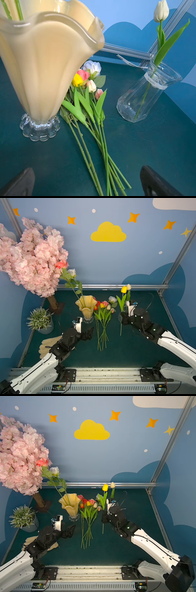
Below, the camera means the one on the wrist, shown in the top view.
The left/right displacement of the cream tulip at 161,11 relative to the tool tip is 18 cm right.
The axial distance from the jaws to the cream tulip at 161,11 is 28 cm.
